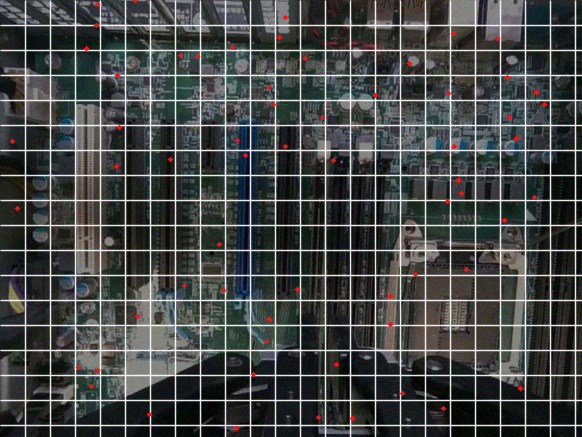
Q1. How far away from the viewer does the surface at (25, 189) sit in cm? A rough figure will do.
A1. 20cm.

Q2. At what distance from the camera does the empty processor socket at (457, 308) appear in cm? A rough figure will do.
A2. 21cm.

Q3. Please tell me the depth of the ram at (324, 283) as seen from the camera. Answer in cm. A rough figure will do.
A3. 21cm.

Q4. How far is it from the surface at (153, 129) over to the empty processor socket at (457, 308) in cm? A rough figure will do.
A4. 19cm.

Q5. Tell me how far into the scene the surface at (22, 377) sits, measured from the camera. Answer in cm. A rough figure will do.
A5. 20cm.

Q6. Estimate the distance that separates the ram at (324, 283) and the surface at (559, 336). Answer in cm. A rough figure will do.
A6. 13cm.

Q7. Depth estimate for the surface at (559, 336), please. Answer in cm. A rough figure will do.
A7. 21cm.

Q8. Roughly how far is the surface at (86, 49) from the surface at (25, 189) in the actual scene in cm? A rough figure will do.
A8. 8cm.

